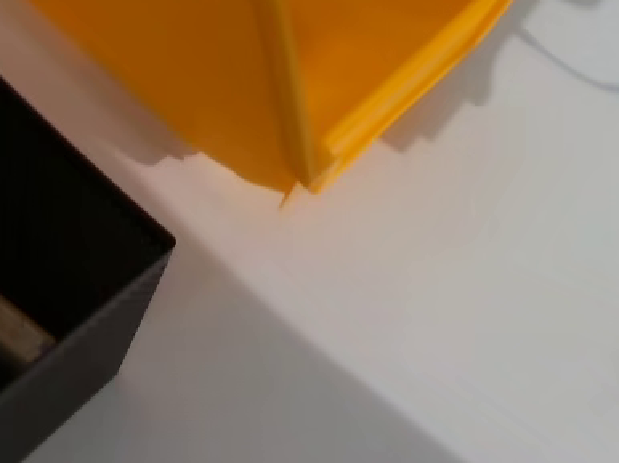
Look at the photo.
**Question:** The point at [441, 138] is how far from the camera? Give it in centimetres. Number only.
**Answer:** 40

**Question:** How far does the point at [486, 348] lie from the point of view of this shot? Give it in centimetres. Number only.
**Answer:** 36

**Question:** How far back from the lens is the point at [509, 23]? Give it in centimetres. Number only.
**Answer:** 44

**Question:** Which of these two is further from the camera: the point at [289, 181], the point at [560, 10]?
**Answer:** point at [560, 10]

**Question:** The point at [387, 428] — depth? Give it in centimetres. Number only.
**Answer:** 34

